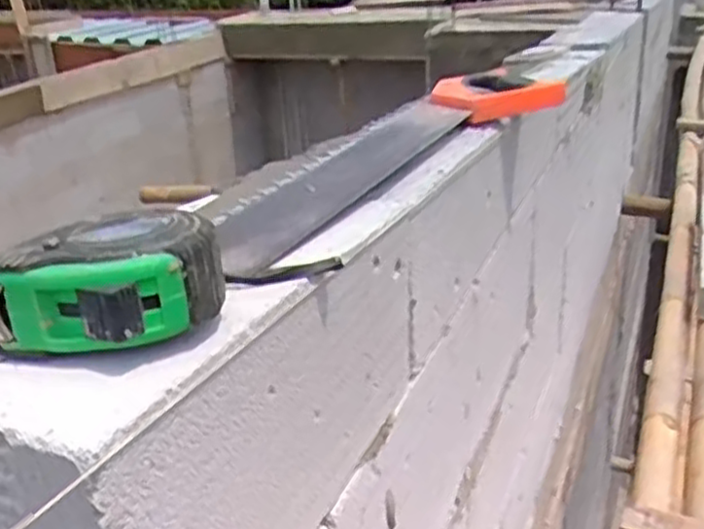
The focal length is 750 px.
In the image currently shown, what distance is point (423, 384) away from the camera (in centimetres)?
57.5

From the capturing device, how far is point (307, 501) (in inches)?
15.98

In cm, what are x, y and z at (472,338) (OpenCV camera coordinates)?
(11.5, 7.1, 72.2)

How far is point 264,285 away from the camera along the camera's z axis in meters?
0.352

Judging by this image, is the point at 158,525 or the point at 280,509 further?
the point at 280,509

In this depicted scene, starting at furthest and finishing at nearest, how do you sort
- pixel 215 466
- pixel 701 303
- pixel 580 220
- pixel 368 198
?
pixel 701 303 > pixel 580 220 > pixel 368 198 > pixel 215 466

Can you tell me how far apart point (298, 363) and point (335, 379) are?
0.166 ft

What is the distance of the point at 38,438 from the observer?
247 mm

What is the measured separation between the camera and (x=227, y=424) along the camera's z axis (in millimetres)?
315

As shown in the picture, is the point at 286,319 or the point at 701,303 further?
the point at 701,303

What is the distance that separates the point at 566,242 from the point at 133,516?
3.564 feet

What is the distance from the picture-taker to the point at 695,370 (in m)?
1.351

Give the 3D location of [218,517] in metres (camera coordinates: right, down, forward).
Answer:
(-0.056, 0.107, 0.317)

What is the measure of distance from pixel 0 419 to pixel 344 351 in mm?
206

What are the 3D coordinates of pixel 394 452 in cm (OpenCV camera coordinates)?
(3.0, 13.2, 52.7)

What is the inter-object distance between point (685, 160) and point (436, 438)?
2.177 m

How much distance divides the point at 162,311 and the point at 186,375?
0.084 ft

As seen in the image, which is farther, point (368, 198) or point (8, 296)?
point (368, 198)

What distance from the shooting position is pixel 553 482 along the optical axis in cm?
155.5

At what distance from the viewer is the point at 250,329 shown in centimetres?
32.0

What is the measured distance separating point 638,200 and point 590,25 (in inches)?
23.03

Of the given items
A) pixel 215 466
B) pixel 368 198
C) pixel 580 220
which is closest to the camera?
pixel 215 466

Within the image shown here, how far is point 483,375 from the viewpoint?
2.522 feet
